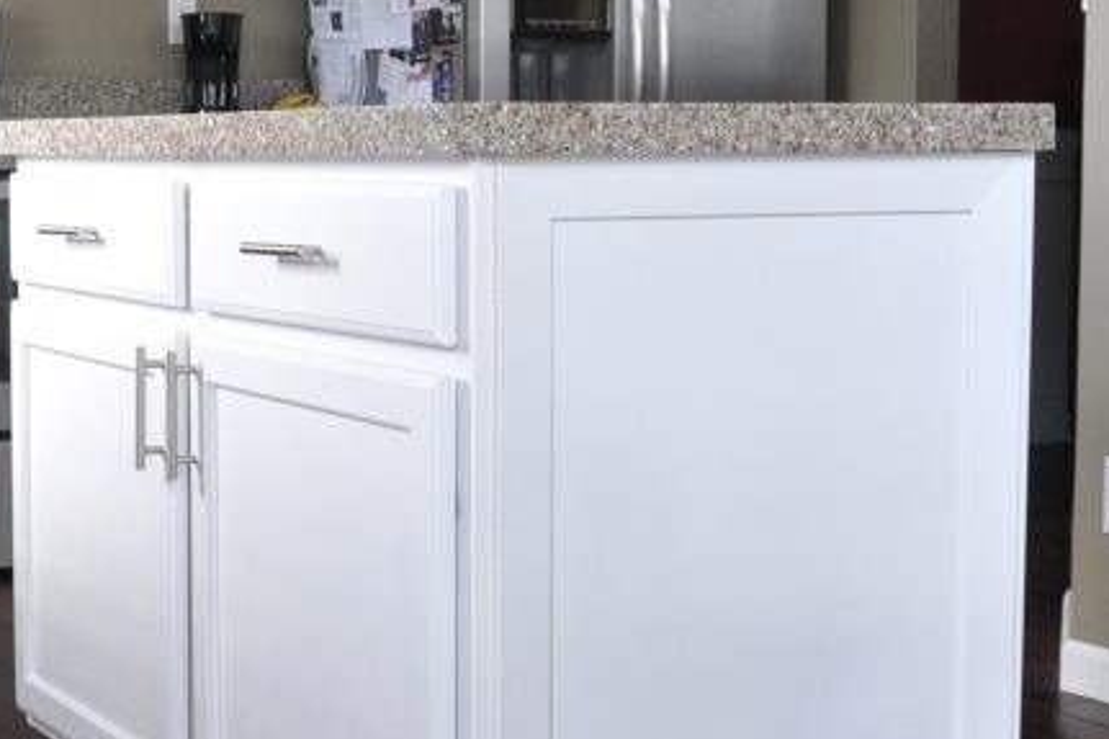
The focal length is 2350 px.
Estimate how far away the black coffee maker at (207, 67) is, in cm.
509.0
